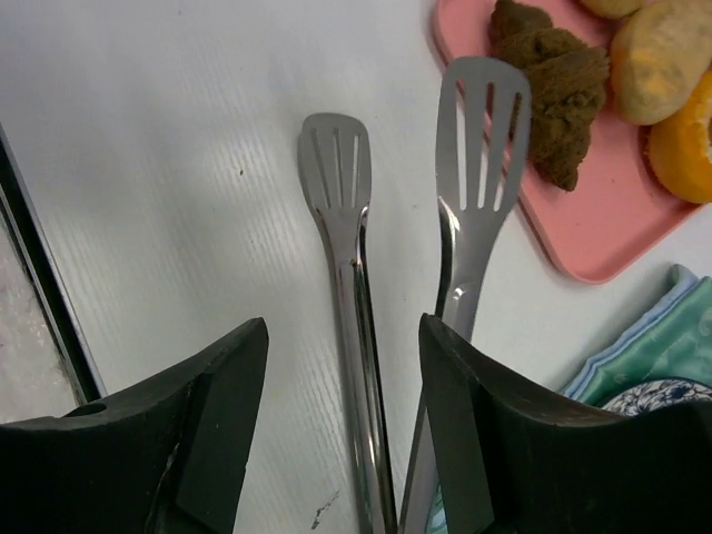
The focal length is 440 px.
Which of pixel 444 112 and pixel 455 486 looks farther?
pixel 444 112

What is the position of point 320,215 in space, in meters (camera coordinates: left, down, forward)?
(0.021, -0.030, 0.244)

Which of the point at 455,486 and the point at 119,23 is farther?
the point at 119,23

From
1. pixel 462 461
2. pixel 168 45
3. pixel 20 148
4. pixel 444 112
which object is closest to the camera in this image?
pixel 462 461

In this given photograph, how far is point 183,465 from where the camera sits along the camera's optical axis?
0.08 m

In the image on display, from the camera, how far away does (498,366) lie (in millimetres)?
99

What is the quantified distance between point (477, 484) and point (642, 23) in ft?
1.09

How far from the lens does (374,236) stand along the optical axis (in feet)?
0.83

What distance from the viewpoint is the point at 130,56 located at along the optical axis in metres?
0.22

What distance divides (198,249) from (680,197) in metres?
0.32

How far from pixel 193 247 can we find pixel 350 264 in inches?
3.29

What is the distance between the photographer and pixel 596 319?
30.0 cm

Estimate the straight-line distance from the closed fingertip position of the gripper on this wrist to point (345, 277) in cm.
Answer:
9.7

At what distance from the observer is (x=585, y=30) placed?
0.31 meters

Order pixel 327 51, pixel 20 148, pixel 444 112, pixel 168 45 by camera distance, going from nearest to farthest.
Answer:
pixel 444 112, pixel 20 148, pixel 168 45, pixel 327 51

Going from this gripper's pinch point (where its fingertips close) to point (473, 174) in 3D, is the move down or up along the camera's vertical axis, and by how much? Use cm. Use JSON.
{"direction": "up", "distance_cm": 5.4}

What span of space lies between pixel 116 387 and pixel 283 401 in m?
0.08

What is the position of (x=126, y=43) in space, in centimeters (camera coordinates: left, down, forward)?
(11.7, -11.5, 22.0)

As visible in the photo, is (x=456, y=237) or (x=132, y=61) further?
(x=132, y=61)

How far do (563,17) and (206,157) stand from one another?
263mm

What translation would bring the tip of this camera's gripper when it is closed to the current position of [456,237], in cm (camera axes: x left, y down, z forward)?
(-4.2, -3.1, 1.6)

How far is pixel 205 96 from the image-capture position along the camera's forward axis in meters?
0.23

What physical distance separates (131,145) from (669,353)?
1.164 ft

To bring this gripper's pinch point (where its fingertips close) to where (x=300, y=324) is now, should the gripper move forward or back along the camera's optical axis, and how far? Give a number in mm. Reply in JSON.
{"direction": "forward", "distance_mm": 89}

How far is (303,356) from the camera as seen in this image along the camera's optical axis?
0.779 ft

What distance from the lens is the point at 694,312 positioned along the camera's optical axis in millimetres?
298

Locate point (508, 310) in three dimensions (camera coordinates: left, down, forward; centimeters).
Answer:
(-9.6, 2.6, 27.9)
